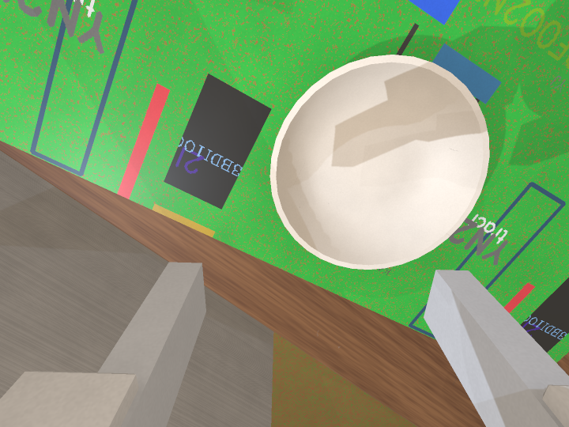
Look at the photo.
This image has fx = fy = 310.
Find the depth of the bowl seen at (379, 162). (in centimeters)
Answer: 17.4 centimeters
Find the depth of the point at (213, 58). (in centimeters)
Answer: 15.7 centimeters
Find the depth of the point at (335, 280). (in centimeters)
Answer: 20.7 centimeters
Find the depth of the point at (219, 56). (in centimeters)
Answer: 15.7 centimeters
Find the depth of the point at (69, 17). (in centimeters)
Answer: 15.0 centimeters
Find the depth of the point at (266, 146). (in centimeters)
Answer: 17.4 centimeters
